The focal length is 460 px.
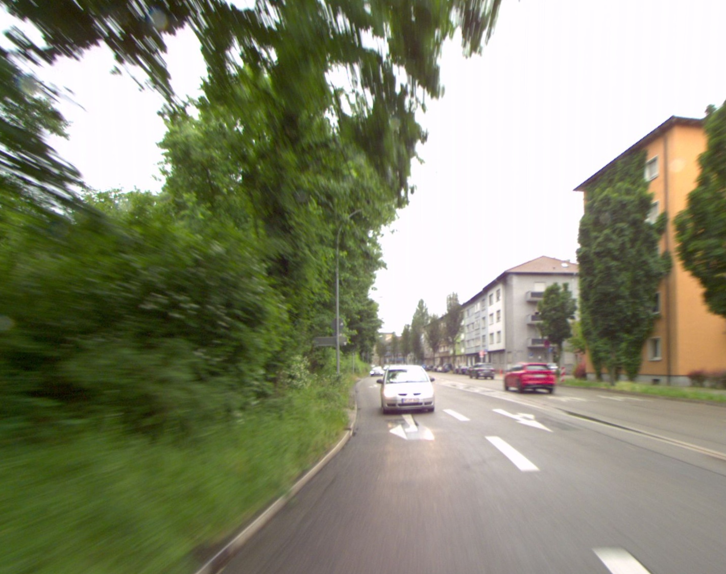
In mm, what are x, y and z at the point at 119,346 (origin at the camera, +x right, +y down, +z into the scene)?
(-3647, 989, 7896)

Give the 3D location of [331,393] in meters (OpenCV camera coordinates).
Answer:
(-1.06, 3.96, 17.21)

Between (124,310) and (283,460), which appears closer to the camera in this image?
(283,460)

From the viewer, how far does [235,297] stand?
324 inches

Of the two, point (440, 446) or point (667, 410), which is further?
point (667, 410)

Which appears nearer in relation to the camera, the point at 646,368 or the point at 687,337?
the point at 687,337

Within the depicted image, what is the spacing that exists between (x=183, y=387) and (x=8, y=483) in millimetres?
2072

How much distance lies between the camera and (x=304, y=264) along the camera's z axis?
35.7 feet

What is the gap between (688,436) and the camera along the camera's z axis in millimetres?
8401

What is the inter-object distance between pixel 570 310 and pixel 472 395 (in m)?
15.3

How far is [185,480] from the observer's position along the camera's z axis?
16.4 feet

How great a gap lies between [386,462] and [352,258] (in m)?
19.0

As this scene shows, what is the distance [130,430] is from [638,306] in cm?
2424

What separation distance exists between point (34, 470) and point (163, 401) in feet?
4.46

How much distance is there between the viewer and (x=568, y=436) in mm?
8972

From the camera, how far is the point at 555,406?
1531 centimetres

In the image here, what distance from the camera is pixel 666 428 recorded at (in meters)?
9.76

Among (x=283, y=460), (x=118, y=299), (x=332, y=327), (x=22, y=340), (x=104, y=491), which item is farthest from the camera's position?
(x=332, y=327)

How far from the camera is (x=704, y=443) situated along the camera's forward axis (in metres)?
7.66

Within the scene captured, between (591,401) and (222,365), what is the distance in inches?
583

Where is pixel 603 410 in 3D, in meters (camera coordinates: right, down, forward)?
(7.80, 3.90, 13.53)

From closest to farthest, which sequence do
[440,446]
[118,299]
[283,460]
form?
1. [283,460]
2. [118,299]
3. [440,446]

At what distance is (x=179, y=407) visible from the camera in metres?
6.18
